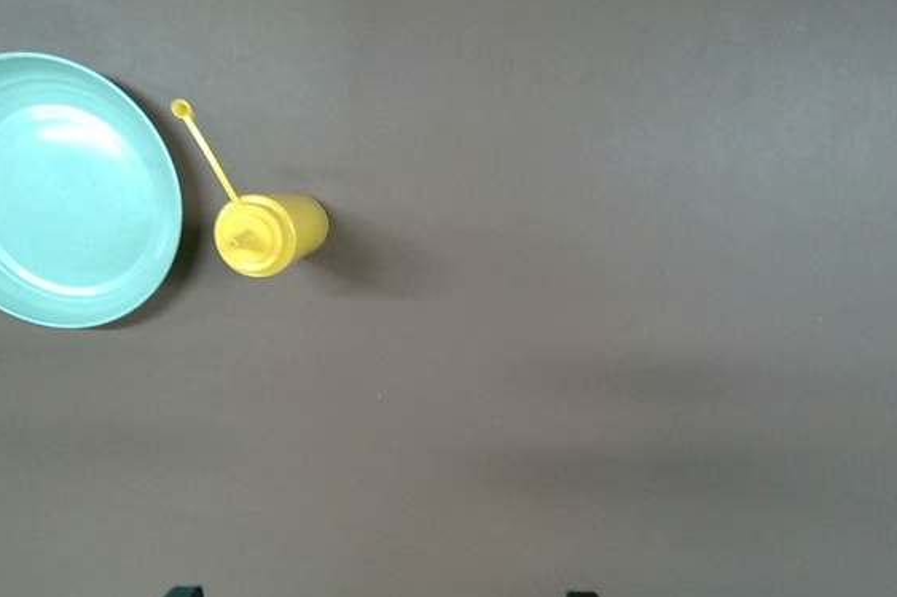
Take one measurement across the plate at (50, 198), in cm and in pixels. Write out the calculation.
Physical size: about 19.7 cm
Opposite edges: (50, 56), (50, 325)
Apparent size = 325 - 56 = 269 px
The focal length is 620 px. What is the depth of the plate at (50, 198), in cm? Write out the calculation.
Depth = focal length * physical size / apparent size = 620 * 19.7 / 269 = 45.4 cm
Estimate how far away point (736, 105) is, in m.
0.468
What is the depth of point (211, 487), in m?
0.558
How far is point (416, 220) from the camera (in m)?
0.490
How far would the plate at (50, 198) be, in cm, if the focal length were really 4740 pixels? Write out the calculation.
Depth = focal length * physical size / apparent size = 4740 * 19.7 / 269 = 347.1 cm
